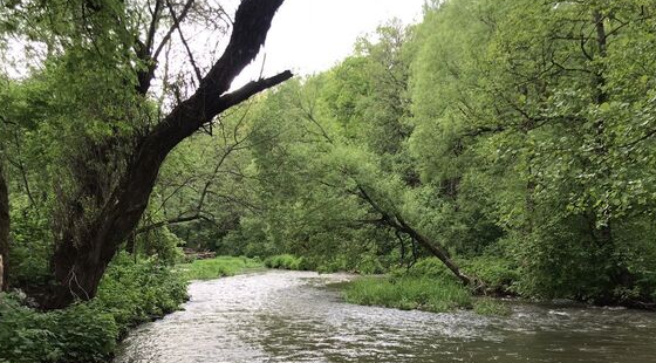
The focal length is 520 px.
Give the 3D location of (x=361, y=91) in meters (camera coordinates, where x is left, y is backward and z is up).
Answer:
(-2.80, -43.34, 7.50)

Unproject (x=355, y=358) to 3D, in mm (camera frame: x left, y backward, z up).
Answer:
(-509, -9576, -3258)

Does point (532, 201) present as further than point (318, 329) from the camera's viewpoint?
Yes

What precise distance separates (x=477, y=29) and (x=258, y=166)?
11.9m

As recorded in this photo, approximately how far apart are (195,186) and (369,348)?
8.45 metres

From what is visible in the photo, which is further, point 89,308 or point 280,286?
point 280,286

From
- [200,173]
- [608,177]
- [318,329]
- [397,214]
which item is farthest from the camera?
[397,214]

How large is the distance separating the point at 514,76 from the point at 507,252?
6786mm

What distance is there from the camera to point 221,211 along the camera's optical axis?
2136 centimetres

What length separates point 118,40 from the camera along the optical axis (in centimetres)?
590

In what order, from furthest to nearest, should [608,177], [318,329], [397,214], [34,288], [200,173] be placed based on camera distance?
[397,214], [200,173], [318,329], [34,288], [608,177]

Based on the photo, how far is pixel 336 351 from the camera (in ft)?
33.3

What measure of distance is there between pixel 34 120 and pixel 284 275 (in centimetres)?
1971

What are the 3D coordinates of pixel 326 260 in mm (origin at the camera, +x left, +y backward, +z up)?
(63, -21011, -3184)

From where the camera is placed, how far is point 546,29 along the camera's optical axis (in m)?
16.0

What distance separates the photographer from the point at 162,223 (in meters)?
12.7

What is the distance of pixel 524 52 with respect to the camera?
1699 cm

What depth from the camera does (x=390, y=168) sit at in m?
31.5

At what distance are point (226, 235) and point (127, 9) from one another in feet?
140

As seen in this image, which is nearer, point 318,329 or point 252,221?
point 318,329

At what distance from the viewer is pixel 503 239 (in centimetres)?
2283

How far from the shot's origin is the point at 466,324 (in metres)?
13.1

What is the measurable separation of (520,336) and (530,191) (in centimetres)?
742
